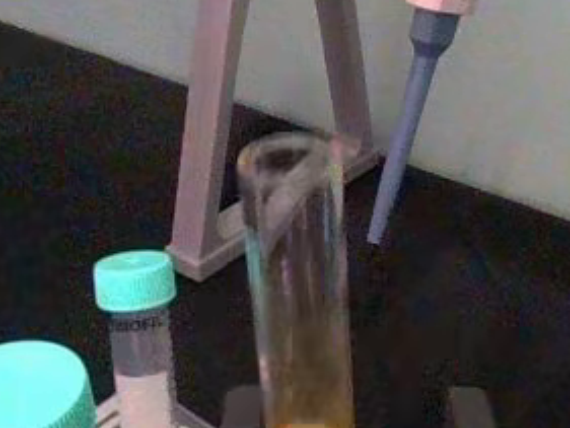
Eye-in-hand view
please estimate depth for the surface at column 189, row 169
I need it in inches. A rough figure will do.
around 16 inches
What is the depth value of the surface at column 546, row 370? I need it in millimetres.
around 360 millimetres
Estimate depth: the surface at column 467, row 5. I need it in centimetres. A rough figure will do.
around 28 centimetres
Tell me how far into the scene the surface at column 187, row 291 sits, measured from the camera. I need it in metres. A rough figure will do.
around 0.42 metres
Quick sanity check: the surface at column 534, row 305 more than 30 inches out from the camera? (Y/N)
N
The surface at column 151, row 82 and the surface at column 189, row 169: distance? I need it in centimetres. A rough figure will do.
around 26 centimetres
